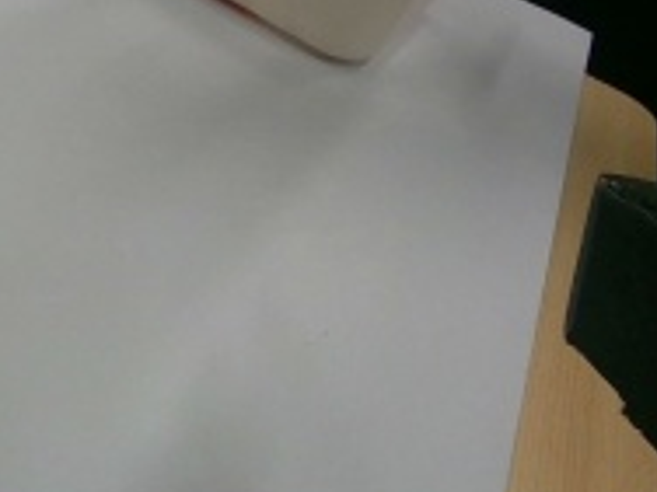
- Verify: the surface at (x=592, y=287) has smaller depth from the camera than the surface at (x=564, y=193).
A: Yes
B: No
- A
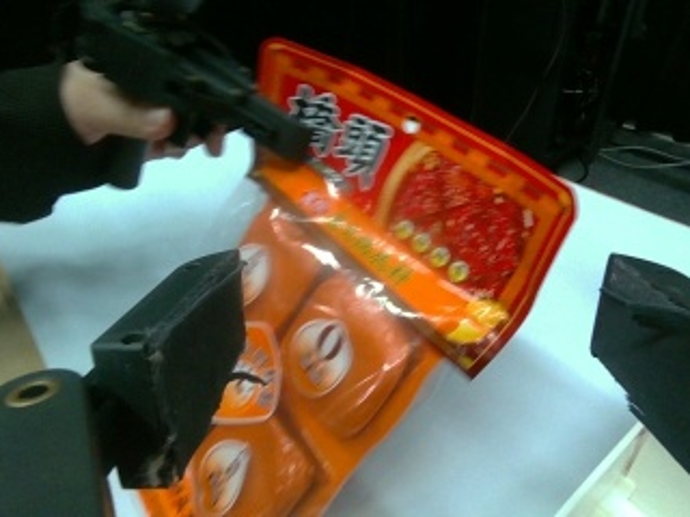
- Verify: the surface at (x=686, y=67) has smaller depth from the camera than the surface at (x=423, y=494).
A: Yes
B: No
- B
